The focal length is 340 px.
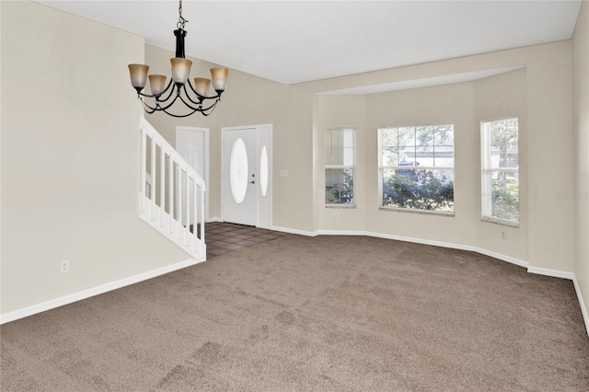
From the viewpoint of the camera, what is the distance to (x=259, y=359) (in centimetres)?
218

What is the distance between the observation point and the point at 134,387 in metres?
1.89

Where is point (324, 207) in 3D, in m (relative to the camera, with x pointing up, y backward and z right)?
(-0.21, -6.09, 0.53)

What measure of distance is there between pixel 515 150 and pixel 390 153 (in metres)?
1.83

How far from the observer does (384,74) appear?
4.96 meters

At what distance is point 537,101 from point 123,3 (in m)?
4.32

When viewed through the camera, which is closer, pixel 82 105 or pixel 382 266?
pixel 82 105

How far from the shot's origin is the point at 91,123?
3.21 m

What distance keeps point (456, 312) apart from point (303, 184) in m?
3.49

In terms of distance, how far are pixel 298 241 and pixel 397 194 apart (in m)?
1.83

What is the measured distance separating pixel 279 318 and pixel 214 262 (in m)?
1.81

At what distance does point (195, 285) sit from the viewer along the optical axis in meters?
3.51

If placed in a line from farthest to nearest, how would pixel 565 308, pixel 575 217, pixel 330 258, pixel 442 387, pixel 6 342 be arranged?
1. pixel 330 258
2. pixel 575 217
3. pixel 565 308
4. pixel 6 342
5. pixel 442 387

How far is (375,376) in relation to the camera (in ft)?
6.57

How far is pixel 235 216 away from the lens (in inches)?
276

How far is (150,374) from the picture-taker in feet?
6.61

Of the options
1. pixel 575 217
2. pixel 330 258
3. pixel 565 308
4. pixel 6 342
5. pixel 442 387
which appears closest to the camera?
pixel 442 387

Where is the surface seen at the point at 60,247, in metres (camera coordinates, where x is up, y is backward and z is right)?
(-0.46, -3.02, -2.07)

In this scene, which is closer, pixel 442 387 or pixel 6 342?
pixel 442 387

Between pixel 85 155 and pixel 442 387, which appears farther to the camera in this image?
pixel 85 155

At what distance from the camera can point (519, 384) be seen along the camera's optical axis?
1.94m

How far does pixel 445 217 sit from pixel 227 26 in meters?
4.02

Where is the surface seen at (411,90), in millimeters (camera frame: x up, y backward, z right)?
(1647, -5332, 1834)
